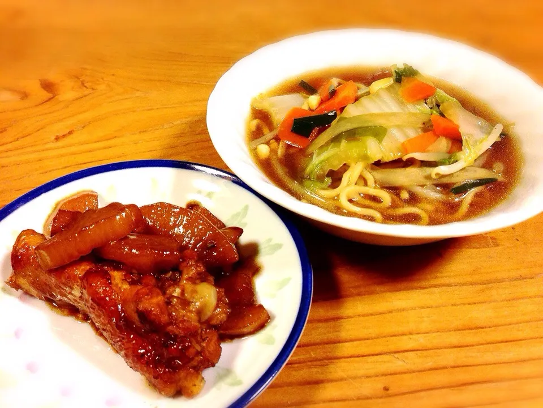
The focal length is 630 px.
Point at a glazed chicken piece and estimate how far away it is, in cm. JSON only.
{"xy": [136, 311], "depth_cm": 28.6}
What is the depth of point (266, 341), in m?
0.300
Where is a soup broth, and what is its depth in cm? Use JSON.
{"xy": [366, 174], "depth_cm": 36.7}
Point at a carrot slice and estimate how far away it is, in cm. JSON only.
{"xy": [288, 127], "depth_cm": 38.6}
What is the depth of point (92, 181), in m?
0.361
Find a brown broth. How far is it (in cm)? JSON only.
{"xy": [443, 207], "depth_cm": 35.6}
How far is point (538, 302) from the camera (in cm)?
33.7
